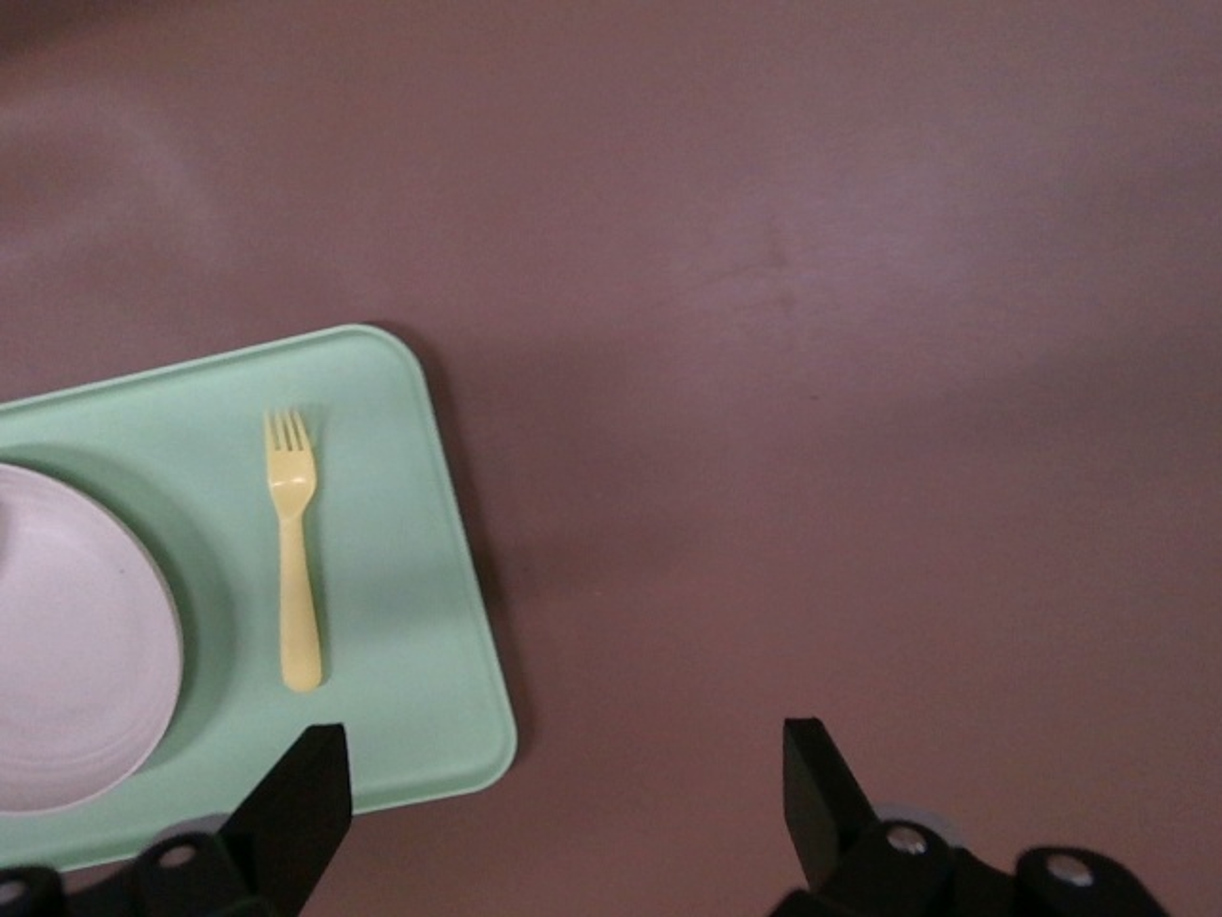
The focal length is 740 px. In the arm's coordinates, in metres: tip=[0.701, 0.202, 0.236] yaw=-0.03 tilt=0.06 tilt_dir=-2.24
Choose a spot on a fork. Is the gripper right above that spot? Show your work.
Fork: pixel (291, 457)
Spot straight below the gripper: (608, 499)
Offset right in the picture ≈ -0.167 m
Offset up in the picture ≈ 0.024 m
Picture right, in the arm's axes = (cos(yaw), sin(yaw)) = (cos(-0.03), sin(-0.03)) = (1.000, -0.030)
Picture up, in the arm's axes = (-sin(yaw), cos(yaw)) = (0.030, 1.000)
Move = offset right * picture right + offset up * picture up = -0.167 * (1.000, -0.030) + 0.024 * (0.030, 1.000) = (-0.166, 0.029) m
Target = tip + move = (0.701, 0.202) + (-0.166, 0.029) = (0.535, 0.231) m
Distance to move = sqrt((-0.166)^2 + 0.029^2) = 0.169 m
Lined up (within 0.02 m)? 0.169 >= 0.02, so no
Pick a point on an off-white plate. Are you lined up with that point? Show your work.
Off-white plate: pixel (90, 639)
Spot straight below the gripper: (608, 499)
Offset right in the picture ≈ -0.288 m
Offset up in the picture ≈ -0.077 m
Picture right, in the arm's axes = (cos(yaw), sin(yaw)) = (cos(-0.03), sin(-0.03)) = (1.000, -0.030)
Picture up, in the arm's axes = (-sin(yaw), cos(yaw)) = (0.030, 1.000)
Move = offset right * picture right + offset up * picture up = -0.288 * (1.000, -0.030) + (-0.077) * (0.030, 1.000) = (-0.290, -0.068) m
Target = tip + move = (0.701, 0.202) + (-0.290, -0.068) = (0.411, 0.134) m
Distance to move = sqrt((-0.290)^2 + (-0.068)^2) = 0.298 m
Lined up (within 0.02 m)? 0.298 >= 0.02, so no
